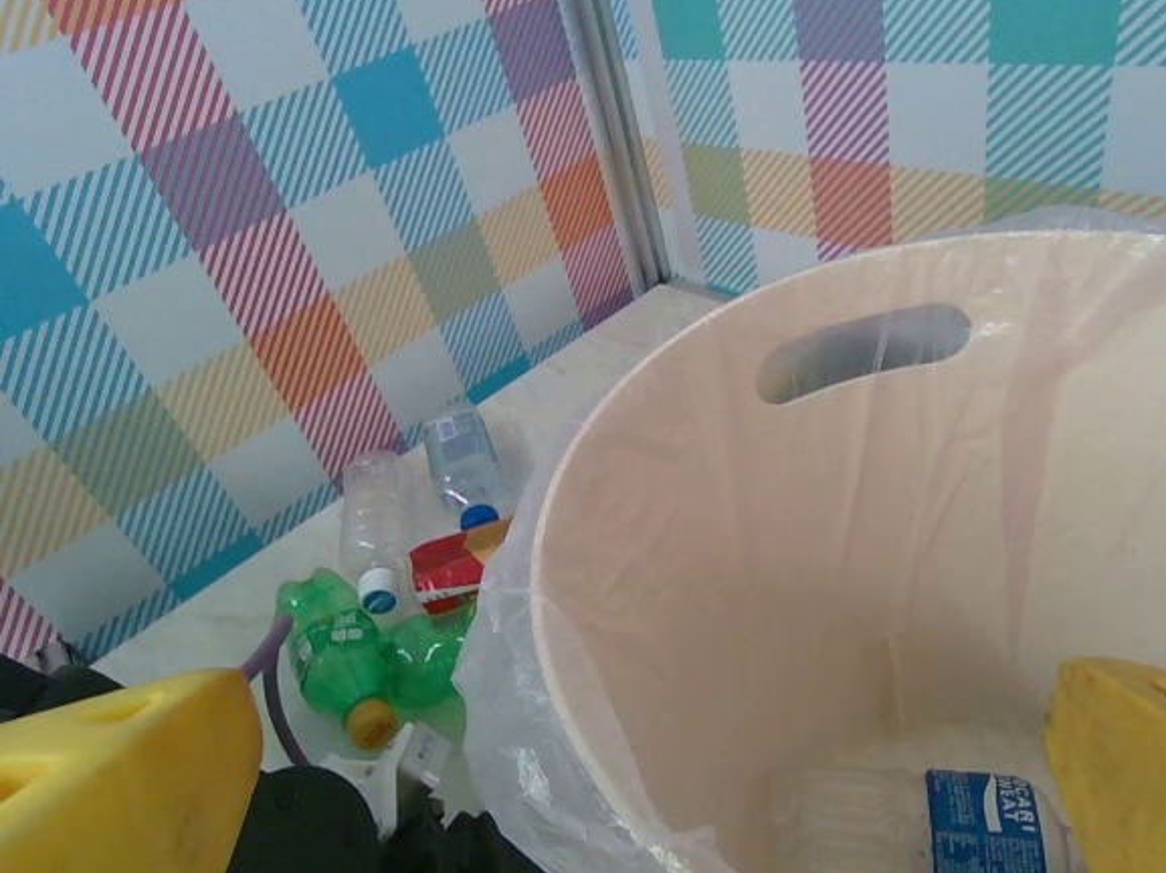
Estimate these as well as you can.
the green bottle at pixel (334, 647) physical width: 6.1 cm
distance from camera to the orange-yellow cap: 50.0 cm
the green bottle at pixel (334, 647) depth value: 53.4 cm
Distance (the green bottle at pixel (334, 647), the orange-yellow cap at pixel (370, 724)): 6.3 cm
